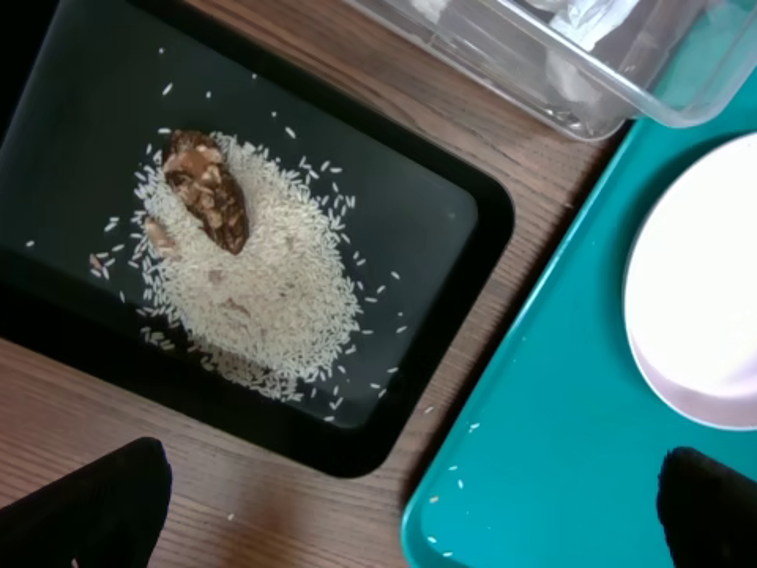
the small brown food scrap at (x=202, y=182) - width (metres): 0.028
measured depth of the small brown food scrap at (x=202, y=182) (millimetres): 260
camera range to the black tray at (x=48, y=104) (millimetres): 265
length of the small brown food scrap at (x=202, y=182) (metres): 0.069
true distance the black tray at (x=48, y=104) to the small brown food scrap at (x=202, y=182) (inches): 3.7
